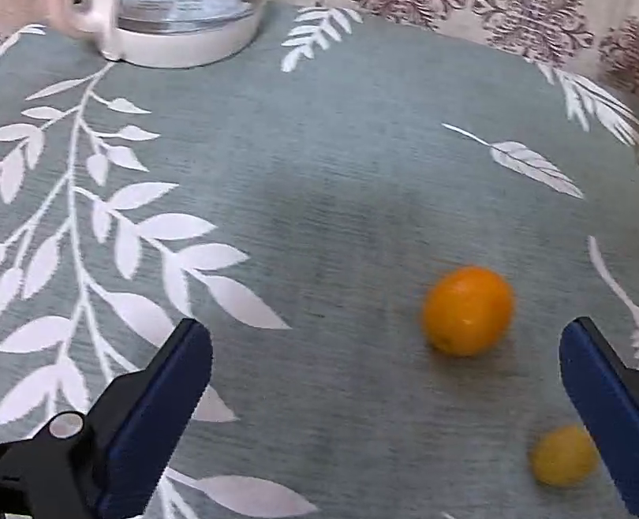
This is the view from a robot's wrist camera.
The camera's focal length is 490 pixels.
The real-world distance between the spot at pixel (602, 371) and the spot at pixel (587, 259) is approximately 7.8 in.
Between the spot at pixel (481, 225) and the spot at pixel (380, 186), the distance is 2.5 in.
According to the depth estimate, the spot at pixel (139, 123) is 11.2 in from the camera.
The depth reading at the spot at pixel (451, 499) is 6.5 in.
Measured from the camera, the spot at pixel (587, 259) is 10.1 in away.
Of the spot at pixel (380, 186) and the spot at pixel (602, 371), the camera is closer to the spot at pixel (602, 371).
